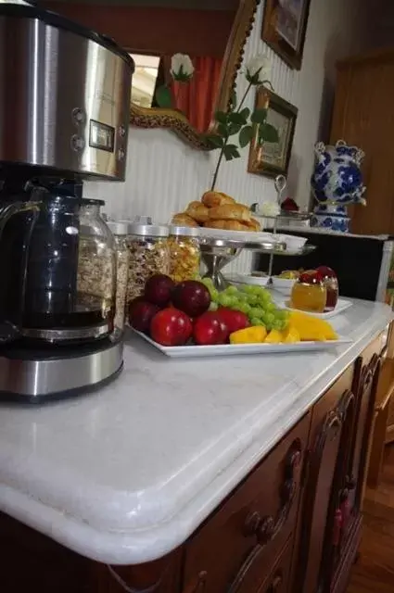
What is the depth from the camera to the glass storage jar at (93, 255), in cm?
77.0
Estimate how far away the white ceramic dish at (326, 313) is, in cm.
140.9
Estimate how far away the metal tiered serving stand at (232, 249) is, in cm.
130.1
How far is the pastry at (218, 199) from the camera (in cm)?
135.1
